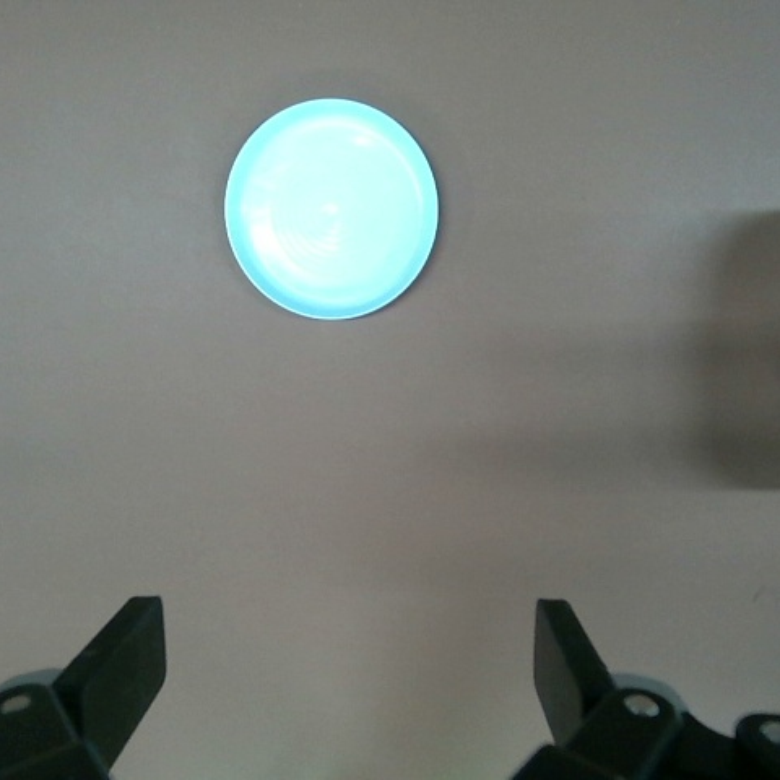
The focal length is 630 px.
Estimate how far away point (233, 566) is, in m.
0.63
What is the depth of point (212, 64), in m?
0.54
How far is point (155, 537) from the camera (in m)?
0.62
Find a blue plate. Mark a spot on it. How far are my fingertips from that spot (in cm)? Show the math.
Where the fingertips would meet: pixel (349, 634), depth ≈ 16.4 cm
Blue plate: pixel (330, 195), depth ≈ 55.6 cm
Forward = object depth − fingertip depth = 55.6 − 16.4 = 39.2 cm
Right of the fingertips ≈ -4.1 cm
Down from the fingertips ≈ -24.0 cm
Total distance = √(forward² + right² + down²) = √(39.2² + (-4.1)² + (-24.0)²) = 46.1 cm
